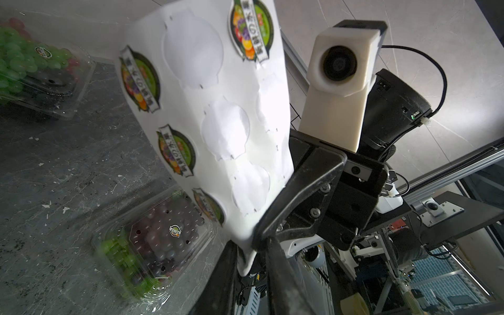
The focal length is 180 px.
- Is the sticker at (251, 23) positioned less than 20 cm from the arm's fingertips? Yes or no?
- Yes
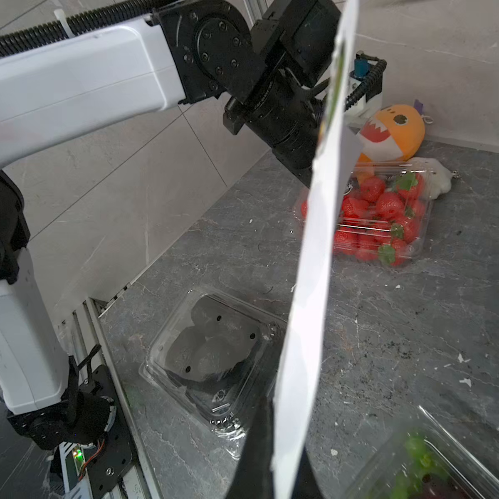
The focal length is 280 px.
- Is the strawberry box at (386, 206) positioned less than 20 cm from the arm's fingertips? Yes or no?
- No
